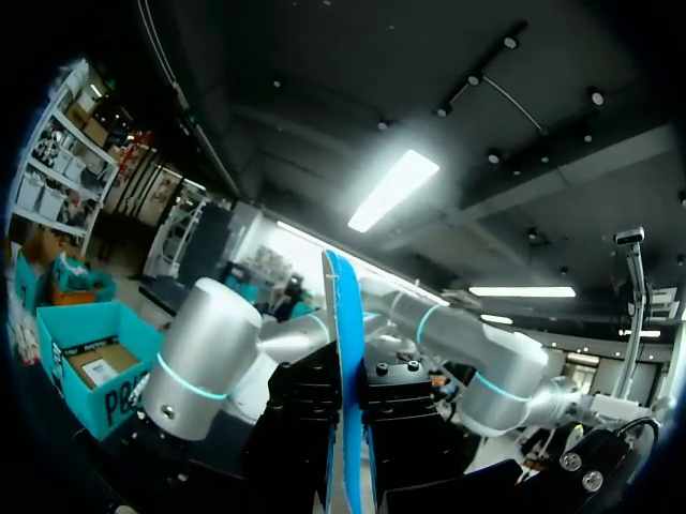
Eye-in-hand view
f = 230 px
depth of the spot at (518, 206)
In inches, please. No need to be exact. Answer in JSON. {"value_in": 87}
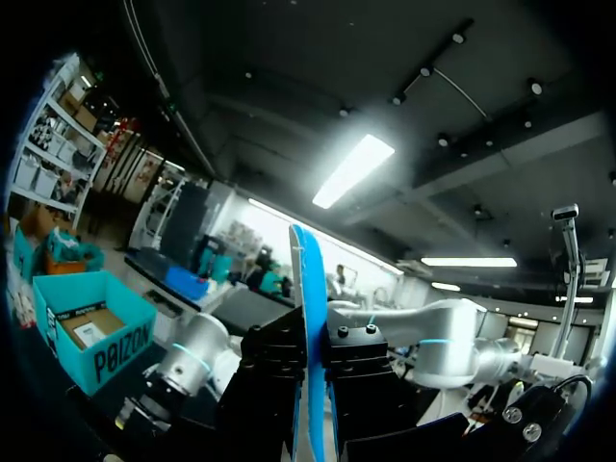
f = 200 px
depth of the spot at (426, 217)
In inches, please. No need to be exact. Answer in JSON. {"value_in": 128}
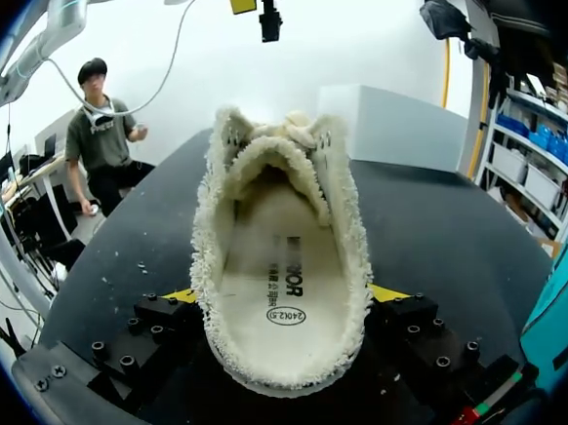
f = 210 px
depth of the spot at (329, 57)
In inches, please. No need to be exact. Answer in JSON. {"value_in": 47}
